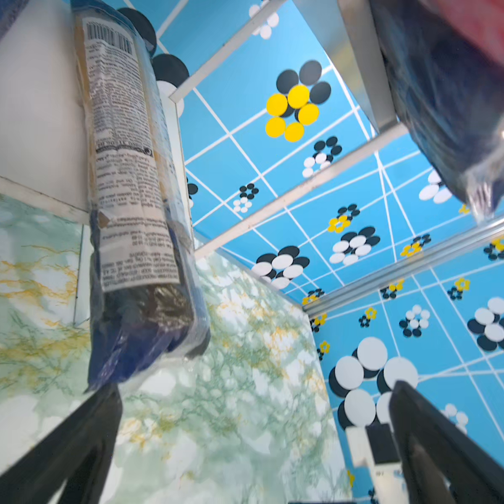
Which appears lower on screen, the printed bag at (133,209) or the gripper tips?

The gripper tips are lower in the camera image.

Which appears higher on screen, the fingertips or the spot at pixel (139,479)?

In the picture, the fingertips appear higher than the spot at pixel (139,479).

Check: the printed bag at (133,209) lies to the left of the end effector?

yep

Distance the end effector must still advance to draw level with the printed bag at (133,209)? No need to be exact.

That'd be 3 in.

